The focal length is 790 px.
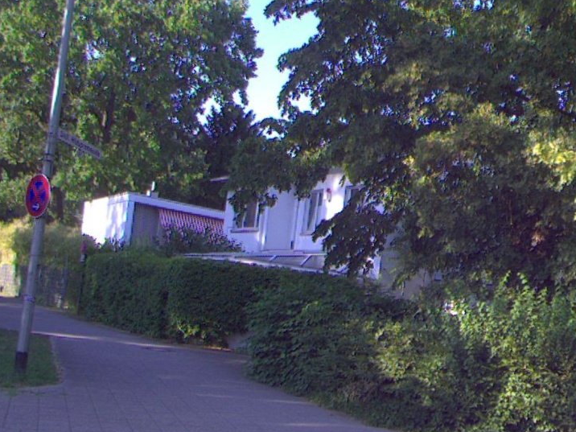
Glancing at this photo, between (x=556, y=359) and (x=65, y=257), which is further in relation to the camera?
(x=65, y=257)

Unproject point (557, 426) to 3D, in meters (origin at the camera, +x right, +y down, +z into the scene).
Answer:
(3.33, 2.49, 9.30)

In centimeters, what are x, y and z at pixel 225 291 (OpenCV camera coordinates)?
(-163, 198, 2230)

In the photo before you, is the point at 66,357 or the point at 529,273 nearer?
the point at 529,273

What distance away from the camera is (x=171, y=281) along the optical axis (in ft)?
75.6

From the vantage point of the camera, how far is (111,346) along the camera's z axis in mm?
20006

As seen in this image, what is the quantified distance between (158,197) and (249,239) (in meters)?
25.8

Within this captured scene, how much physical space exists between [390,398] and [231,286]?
36.8ft

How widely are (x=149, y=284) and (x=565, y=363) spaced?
17.3m

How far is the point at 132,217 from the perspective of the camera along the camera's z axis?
45.5 m

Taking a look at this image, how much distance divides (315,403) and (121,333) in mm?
14024

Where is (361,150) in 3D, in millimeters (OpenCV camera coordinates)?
(1190, -1005, 12971)

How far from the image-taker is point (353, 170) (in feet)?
41.8

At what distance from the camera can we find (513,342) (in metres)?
9.63

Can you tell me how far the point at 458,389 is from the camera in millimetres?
9937

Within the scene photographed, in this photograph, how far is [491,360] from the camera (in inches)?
391

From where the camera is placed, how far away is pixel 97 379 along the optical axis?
44.0 ft

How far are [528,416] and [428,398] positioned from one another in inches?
57.7

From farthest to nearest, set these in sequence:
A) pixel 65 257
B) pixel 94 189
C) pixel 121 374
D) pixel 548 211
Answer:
pixel 94 189
pixel 65 257
pixel 121 374
pixel 548 211

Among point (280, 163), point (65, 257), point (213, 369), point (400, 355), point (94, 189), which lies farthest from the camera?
point (94, 189)

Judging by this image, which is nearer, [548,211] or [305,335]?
[548,211]

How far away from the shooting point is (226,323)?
2238cm

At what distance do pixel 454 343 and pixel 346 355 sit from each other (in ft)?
9.10
